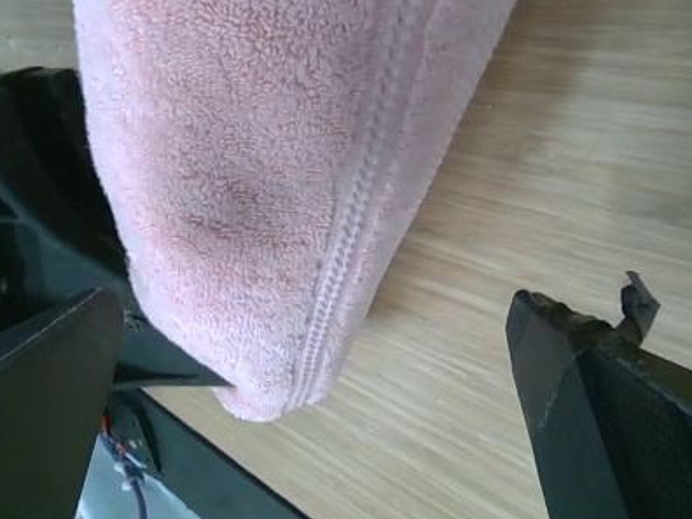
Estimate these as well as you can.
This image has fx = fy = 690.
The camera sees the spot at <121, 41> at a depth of 12.7 centimeters.
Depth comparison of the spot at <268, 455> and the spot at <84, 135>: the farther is the spot at <268, 455>.
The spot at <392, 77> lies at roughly 12.6 centimeters from the camera.
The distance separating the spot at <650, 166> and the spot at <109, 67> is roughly 12.0 centimeters.
